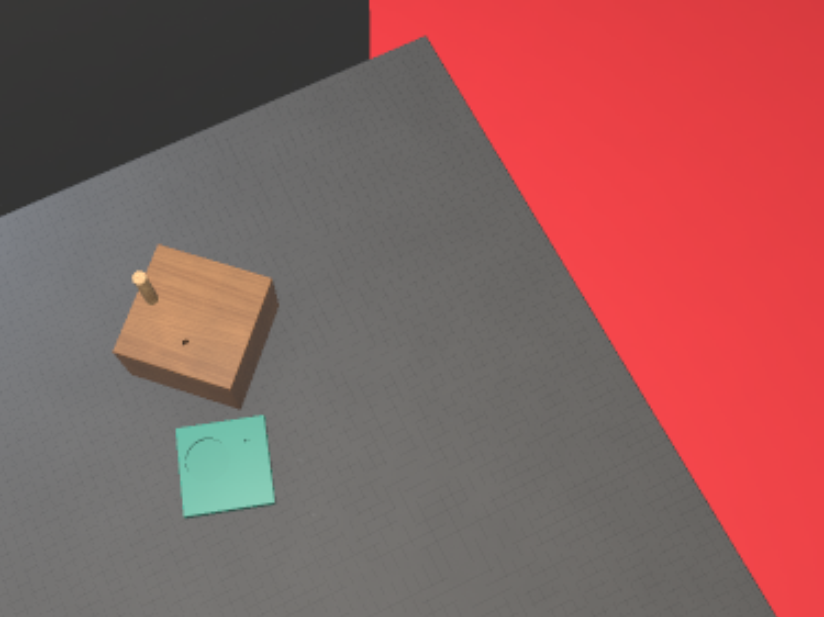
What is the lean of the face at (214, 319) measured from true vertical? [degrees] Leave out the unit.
90
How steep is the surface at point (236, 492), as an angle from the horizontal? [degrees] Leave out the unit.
0
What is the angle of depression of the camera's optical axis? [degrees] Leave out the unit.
71
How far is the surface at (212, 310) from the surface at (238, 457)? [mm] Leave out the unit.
141
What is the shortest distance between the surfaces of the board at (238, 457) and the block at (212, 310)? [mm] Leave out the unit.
11
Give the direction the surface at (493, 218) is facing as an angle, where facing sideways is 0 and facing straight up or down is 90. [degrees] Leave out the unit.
90
